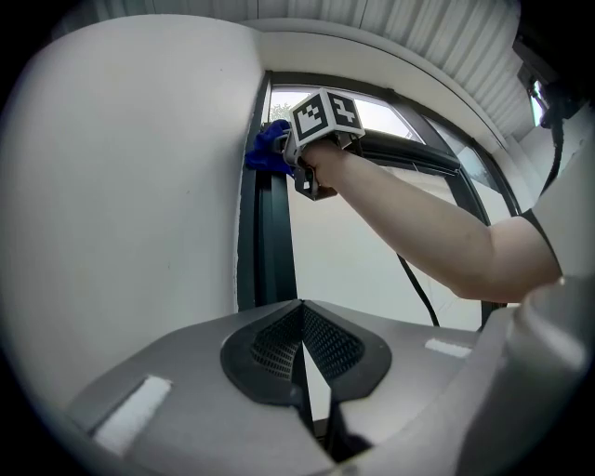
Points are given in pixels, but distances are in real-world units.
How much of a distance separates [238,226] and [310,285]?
19.5cm

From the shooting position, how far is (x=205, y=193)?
0.489ft

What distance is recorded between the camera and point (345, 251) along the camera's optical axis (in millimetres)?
330

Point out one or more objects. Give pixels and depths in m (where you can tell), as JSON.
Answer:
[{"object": "black cable", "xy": [419, 289]}, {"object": "bunched blue cloth", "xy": [267, 151], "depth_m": 0.257}]

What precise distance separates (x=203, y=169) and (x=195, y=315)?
6.35 inches

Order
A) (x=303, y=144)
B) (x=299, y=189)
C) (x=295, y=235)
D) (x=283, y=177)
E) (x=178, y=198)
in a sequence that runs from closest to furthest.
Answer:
(x=178, y=198) < (x=303, y=144) < (x=299, y=189) < (x=283, y=177) < (x=295, y=235)

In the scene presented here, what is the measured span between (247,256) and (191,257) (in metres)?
0.104

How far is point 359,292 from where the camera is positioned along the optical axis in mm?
298

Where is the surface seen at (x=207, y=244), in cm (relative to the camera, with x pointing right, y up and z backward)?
(-10.7, -1.3, -14.9)

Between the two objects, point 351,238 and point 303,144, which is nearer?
point 303,144

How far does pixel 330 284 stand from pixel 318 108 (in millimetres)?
323

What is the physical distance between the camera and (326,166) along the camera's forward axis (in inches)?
7.71

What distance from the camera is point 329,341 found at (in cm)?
7.3

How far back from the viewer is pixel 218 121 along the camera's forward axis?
16.4 cm

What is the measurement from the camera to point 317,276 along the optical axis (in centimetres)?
30.6

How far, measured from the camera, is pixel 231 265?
0.204 metres

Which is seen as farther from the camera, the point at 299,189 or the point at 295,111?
the point at 299,189

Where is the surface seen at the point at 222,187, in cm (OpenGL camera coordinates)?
(-11.6, 7.1, -19.4)
